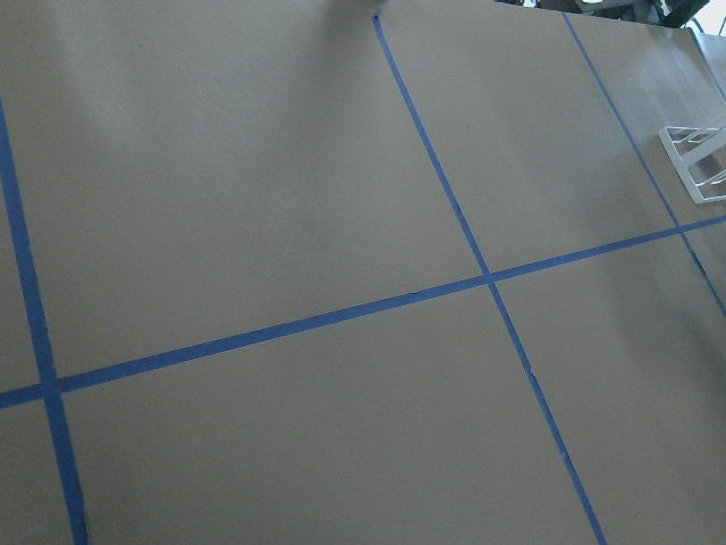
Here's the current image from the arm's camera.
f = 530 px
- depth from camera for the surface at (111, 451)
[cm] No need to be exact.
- Approximately 34 centimeters.
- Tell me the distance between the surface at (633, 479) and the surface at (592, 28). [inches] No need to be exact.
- ~28 inches
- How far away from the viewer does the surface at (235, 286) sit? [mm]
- I'd estimate 422 millimeters.
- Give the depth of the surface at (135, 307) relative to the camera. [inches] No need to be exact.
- Roughly 15 inches.
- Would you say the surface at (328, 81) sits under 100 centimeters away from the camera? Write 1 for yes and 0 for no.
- 1
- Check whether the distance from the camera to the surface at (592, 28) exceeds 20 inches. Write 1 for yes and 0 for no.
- 1
